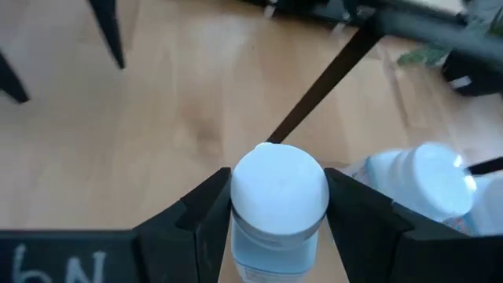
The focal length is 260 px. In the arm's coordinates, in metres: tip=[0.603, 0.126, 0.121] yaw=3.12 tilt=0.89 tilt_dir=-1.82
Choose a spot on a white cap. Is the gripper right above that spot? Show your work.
White cap: pixel (279, 185)
Where the gripper would land: (274, 184)
Gap right in the image ≈ -0.001 m
Gap up in the image ≈ -0.003 m
Image right, in the arm's axes = (cos(yaw), sin(yaw)) = (cos(3.12), sin(3.12)) = (-1.000, 0.022)
Image up, in the arm's axes = (-sin(yaw), cos(yaw)) = (-0.022, -1.000)
Move = gap right × image right + gap up × image up = -0.001 × (-1.000, 0.022) + (-0.003) × (-0.022, -1.000) = (0.001, 0.003) m
Goal = tip + move = (0.603, 0.126) + (0.001, 0.003) = (0.604, 0.129) m
Length of the move = √(0.001² + 0.003²) = 0.003 m
Lined up (within 0.02 m)? 0.003 < 0.02, so yes
